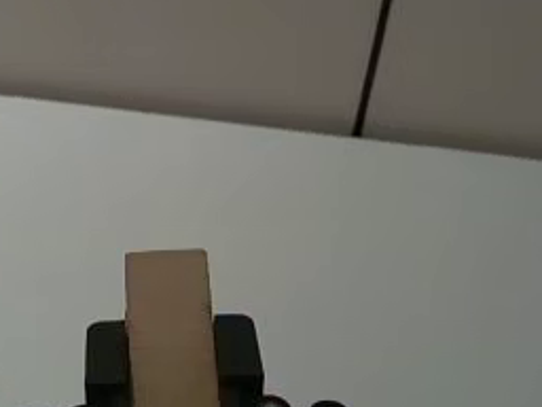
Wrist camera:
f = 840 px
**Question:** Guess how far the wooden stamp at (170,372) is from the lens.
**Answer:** 15.9 centimeters.

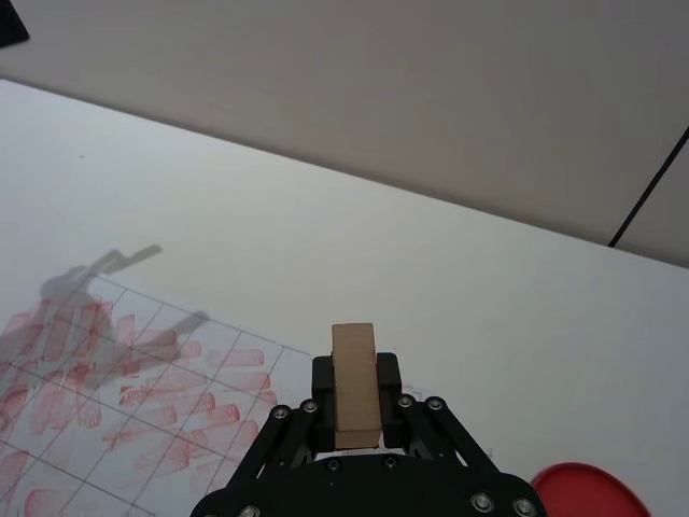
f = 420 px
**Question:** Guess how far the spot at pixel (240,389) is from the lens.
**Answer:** 27.2 centimeters.

